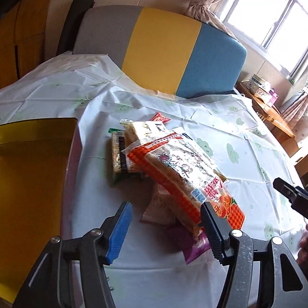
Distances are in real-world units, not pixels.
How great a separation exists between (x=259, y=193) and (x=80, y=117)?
460mm

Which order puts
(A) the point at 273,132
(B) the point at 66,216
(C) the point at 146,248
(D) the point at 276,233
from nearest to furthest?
(B) the point at 66,216
(C) the point at 146,248
(D) the point at 276,233
(A) the point at 273,132

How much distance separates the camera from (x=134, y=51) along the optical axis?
0.702 meters

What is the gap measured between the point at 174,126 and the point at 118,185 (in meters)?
0.202

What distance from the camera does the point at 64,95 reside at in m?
0.324

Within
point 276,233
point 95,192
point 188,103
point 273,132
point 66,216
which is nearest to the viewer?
point 66,216

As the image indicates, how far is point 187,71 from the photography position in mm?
782

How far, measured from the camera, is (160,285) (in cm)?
13.3

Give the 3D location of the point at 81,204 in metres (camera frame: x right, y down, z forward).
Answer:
(-0.104, 0.069, 0.179)

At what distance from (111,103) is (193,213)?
0.302m

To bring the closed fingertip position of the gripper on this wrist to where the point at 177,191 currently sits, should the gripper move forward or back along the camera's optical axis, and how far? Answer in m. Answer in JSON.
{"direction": "forward", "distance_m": 0.053}

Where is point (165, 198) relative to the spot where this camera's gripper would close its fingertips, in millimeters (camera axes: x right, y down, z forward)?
(6, 19, 72)

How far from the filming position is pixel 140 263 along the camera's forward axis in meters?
0.149

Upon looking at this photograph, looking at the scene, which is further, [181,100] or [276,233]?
[181,100]

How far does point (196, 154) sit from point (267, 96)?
3.834 ft

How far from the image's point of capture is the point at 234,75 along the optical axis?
0.771 metres

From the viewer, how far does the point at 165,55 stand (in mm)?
721

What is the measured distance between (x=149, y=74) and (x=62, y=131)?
0.742 m

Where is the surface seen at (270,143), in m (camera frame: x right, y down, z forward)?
(0.541, -0.062, 0.517)

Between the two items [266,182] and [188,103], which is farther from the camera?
[188,103]

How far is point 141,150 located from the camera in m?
0.210

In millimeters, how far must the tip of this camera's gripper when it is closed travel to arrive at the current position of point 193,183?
70

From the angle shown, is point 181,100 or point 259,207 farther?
point 181,100

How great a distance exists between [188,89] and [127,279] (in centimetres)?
96.0

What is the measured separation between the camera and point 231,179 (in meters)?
0.296

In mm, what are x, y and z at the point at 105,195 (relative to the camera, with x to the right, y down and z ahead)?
(-72, 59, 199)

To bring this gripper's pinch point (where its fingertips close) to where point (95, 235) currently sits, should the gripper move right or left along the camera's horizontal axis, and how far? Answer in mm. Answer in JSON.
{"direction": "left", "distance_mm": 43}
